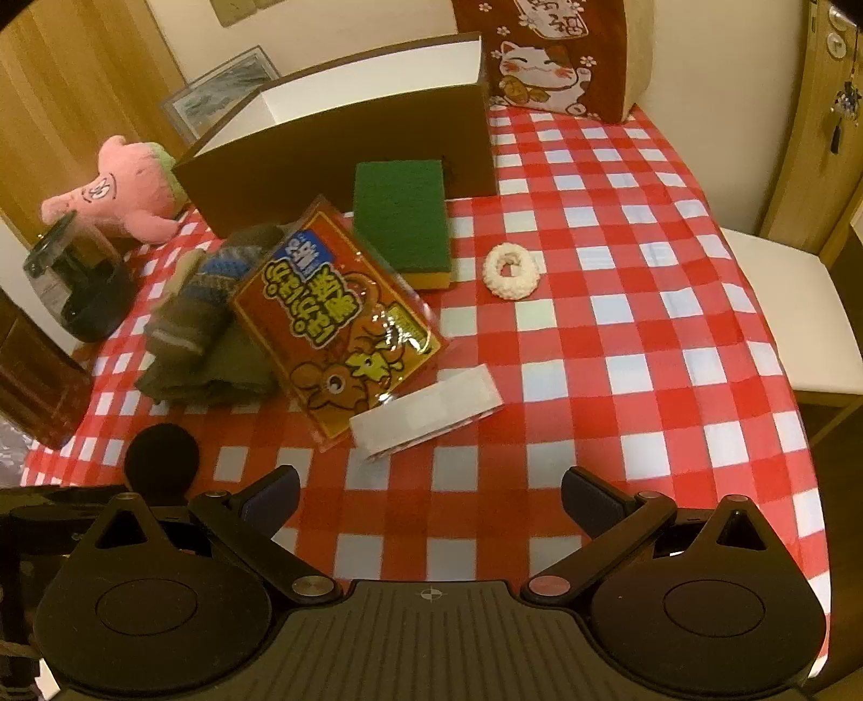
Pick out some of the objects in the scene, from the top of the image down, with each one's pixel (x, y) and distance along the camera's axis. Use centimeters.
1. framed picture: [192, 110]; 50.1 cm
2. brown box: [298, 137]; 31.3 cm
3. pink plush toy: [135, 190]; 41.6 cm
4. green sponge: [400, 210]; 28.2 cm
5. white ring: [519, 286]; 27.8 cm
6. folded green cloth: [183, 331]; 27.9 cm
7. red snack package: [341, 332]; 26.3 cm
8. folded green cloth: [234, 369]; 27.4 cm
9. white rectangular packet: [468, 396]; 23.3 cm
10. black round object: [161, 463]; 26.6 cm

